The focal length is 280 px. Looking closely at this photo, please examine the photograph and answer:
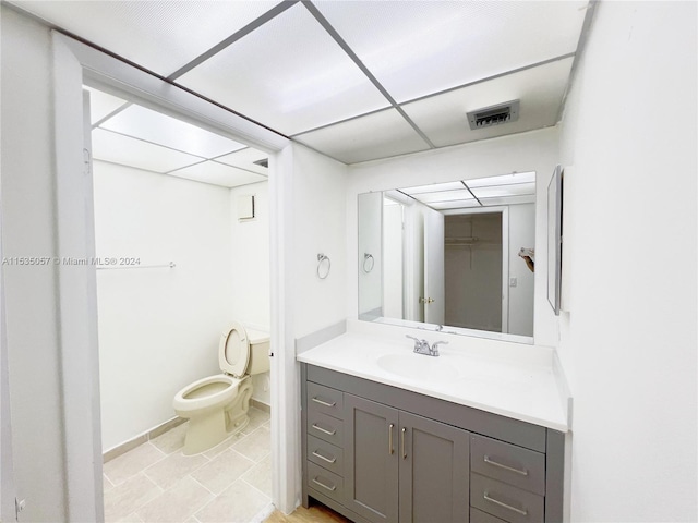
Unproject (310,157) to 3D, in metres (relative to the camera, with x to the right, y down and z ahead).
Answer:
(-0.25, -0.67, 1.83)

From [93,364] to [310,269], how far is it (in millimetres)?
1111

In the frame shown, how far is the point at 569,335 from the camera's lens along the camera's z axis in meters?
1.10

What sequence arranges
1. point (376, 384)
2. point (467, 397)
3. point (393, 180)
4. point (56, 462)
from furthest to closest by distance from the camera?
point (393, 180), point (376, 384), point (467, 397), point (56, 462)

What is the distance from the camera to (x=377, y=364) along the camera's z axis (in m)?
1.62

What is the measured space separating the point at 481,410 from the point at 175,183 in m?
2.73

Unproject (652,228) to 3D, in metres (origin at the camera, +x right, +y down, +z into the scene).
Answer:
(0.49, -0.05, 0.46)

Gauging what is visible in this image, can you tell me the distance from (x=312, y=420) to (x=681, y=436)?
5.33 ft

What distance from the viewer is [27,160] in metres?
0.80

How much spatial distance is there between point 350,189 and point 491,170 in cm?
97

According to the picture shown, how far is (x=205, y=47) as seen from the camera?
0.92m

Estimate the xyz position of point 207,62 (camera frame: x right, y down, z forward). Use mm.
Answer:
(-500, -704, 999)

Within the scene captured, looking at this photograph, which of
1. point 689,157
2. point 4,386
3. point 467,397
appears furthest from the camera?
point 467,397

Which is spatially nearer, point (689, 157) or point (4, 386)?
point (689, 157)

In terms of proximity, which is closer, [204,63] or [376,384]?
[204,63]

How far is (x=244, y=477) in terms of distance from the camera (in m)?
1.96

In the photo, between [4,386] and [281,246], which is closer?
[4,386]

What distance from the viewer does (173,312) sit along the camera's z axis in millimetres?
2457

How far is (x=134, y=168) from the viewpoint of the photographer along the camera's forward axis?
2197 mm

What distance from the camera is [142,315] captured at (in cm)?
227

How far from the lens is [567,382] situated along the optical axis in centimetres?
111

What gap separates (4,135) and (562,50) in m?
1.66

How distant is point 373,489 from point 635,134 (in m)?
1.75
